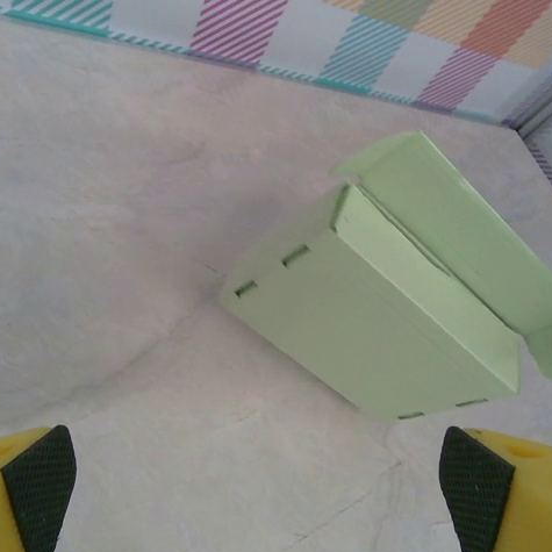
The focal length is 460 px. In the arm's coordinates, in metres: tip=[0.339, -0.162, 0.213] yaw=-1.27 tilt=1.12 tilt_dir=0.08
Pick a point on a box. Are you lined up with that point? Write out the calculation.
Box: pixel (389, 324)
Going straight down, the gripper lands at: (103, 544)
Gap right in the image ≈ 0.116 m
Gap up in the image ≈ 0.097 m
Image right, in the arm's axes = (cos(yaw), sin(yaw)) = (cos(-1.27), sin(-1.27)) = (0.296, -0.955)
Image up, in the arm's axes = (-sin(yaw), cos(yaw)) = (0.955, 0.296)
Move = gap right × image right + gap up × image up = 0.116 × (0.296, -0.955) + 0.097 × (0.955, 0.296) = (0.127, -0.082) m
Goal = tip + move = (0.339, -0.162) + (0.127, -0.082) = (0.466, -0.244) m
Distance to move = √(0.127² + (-0.082)²) = 0.151 m
Lined up (within 0.02 m)? 0.151 ≥ 0.02, so no
